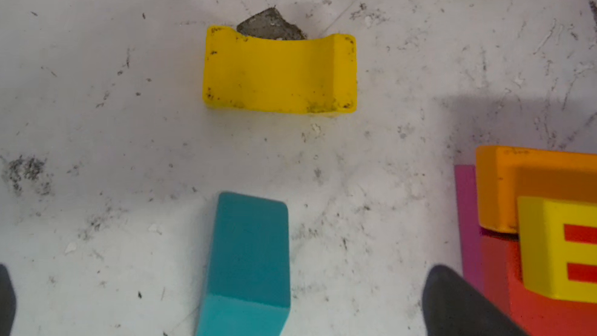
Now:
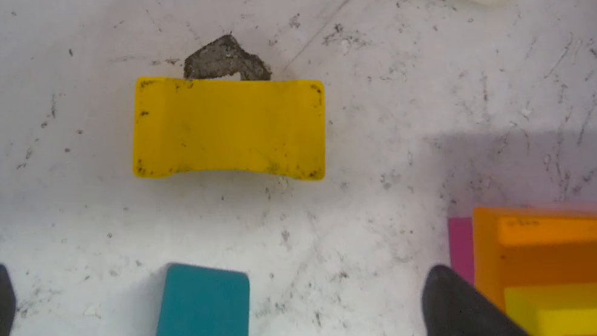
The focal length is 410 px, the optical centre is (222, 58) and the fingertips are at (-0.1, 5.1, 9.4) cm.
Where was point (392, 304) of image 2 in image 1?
[407, 234]
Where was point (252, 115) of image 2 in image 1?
[295, 66]
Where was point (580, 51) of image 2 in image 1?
[562, 34]
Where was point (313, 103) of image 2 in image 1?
[347, 51]
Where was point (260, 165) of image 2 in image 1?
[300, 106]
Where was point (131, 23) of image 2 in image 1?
out of view
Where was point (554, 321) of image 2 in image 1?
[556, 211]
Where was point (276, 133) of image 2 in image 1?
[315, 78]
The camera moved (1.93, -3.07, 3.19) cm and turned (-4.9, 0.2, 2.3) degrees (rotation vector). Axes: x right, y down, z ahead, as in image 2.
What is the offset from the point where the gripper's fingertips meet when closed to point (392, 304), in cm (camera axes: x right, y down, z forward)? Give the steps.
In image 1: (407, 234)
Lens distortion: small
Without the rotation = (407, 234) rotated by (4.9, -0.2, -2.3) degrees = (406, 186)
Disparity in y = 186 - 304 = -118 px
Pixels from centre = 186 - 58 = 128 px
Depth = (focal length · move down - pixels from centre · move ahead) / disparity = (410 · (-3.07) - 128 · 3.19) / (-118) = (-1258.7 - 408.32) / (-118) = -1667.02 / (-118) = 14.1 cm
Right of the camera ≈ 5.9 cm
Down from the camera ≈ 7.9 cm
Offset = (right, down, depth) - fingertips = (5.9, 7.9, 14.1) - (-0.1, 5.1, 9.4) = (6.0, 2.8, 4.7) cm
Would closing now pinch that exact spot? no
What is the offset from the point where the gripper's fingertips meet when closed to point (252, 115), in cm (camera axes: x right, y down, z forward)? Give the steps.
In image 1: (295, 66)
Lens distortion: small
Without the rotation = (295, 66) rotated by (4.9, -0.2, -2.3) degrees = (293, 28)
Disparity in y = 28 - 115 = -87 px
Pixels from centre = 28 - 58 = -30 px
Depth = (focal length · move down - pixels from centre · move ahead) / disparity = (410 · (-3.07) - (-30) · 3.19) / (-87) = (-1258.7 - (-95.7)) / (-87) = -1163 / (-87) = 13.4 cm
Right of the camera ≈ 1.0 cm
Down from the camera ≈ 1.7 cm
Offset = (right, down, depth) - fingertips = (1.0, 1.7, 13.4) - (-0.1, 5.1, 9.4) = (1.1, -3.4, 4.0) cm
Would closing now pinch that exact spot? no
